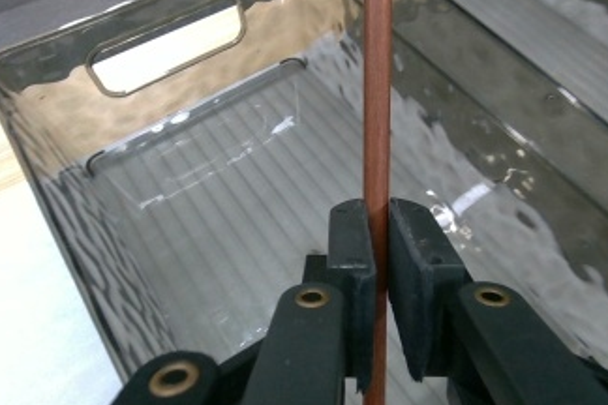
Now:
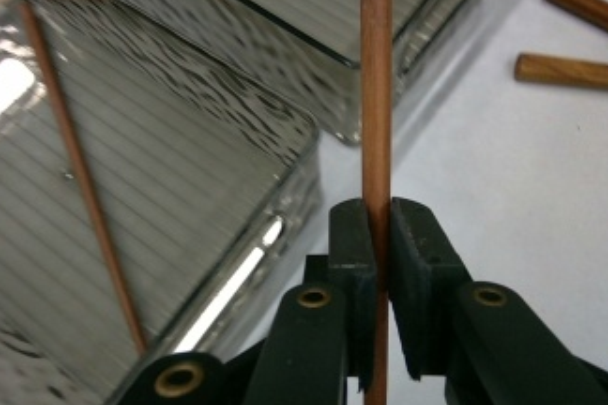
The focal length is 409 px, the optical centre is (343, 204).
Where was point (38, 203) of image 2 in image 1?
[273, 279]
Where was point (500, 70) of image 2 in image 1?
out of view
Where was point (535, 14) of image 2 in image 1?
out of view
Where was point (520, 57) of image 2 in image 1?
out of view
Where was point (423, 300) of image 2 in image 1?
on the gripper
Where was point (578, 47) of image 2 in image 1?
out of view
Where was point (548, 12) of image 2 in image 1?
out of view
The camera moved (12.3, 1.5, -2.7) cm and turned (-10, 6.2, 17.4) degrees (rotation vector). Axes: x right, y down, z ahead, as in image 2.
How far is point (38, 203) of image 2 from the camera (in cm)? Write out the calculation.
In image 1: (273, 279)
Lens distortion: small
Without the rotation = (273, 279) rotated by (10, -6.2, -17.4) degrees = (244, 233)
Shift in x = 244 - 38 = 206 px
Pixels from centre = 244 - 343 = -99 px
Depth = (focal length * move right - pixels from centre * move ahead) / shift = (409 * 12.3 - (-99) * (-2.7)) / 206 = (5030.7 - 267.3) / 206 = 4763.4 / 206 = 23.1 cm
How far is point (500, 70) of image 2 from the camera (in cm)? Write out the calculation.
In image 1: out of view, so can't triangulate
Depth by eye ~ 25.7 cm
